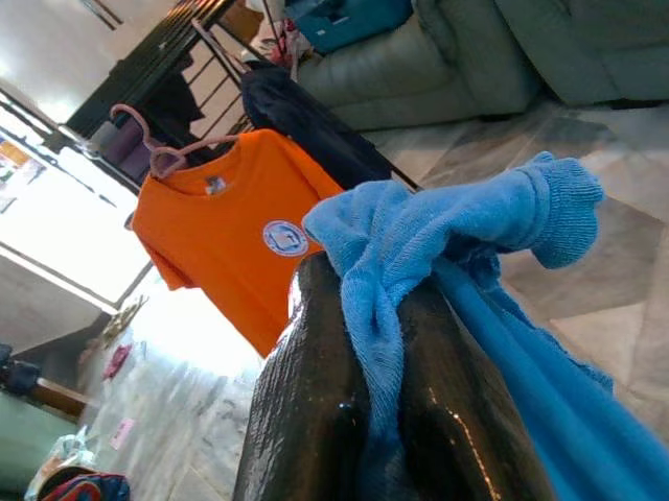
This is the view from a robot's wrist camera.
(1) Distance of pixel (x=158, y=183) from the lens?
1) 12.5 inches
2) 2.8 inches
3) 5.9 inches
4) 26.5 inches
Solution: 4
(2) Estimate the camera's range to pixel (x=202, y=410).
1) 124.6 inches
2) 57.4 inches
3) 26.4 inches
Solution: 2
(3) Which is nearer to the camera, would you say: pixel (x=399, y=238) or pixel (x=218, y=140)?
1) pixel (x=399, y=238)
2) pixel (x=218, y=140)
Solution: 1
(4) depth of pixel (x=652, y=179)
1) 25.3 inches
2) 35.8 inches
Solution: 2
